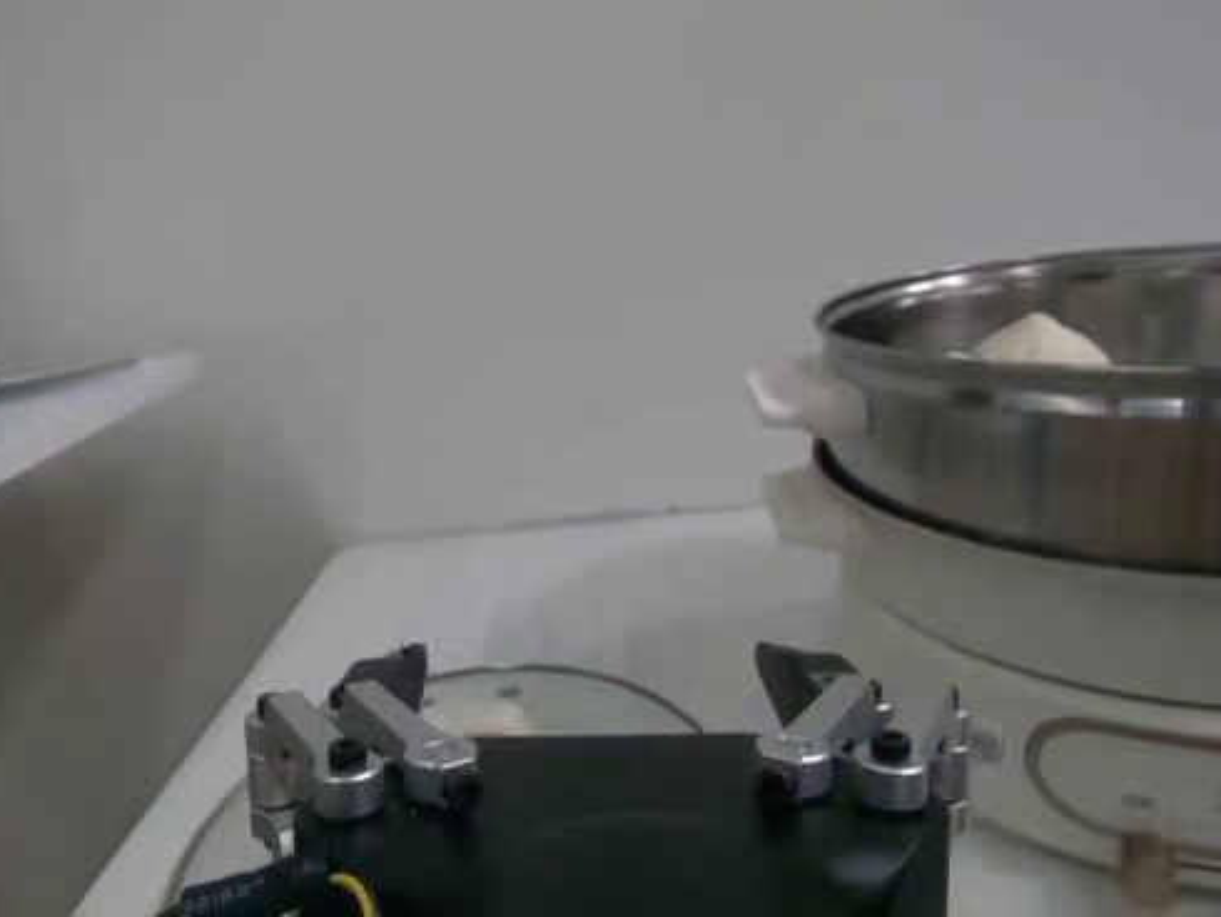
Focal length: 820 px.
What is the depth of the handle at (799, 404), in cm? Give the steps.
Actual size ≈ 4.4 cm
Edges: (760, 414), (859, 390)
Apparent size = sqrt((859 - 760)^2 + (414 - 390)^2) = 102 px
Depth = focal length * actual size / apparent size = 820 * 4.4 / 102 = 35.4 cm
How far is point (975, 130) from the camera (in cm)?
63.5
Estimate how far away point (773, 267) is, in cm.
68.0
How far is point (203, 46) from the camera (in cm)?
64.9
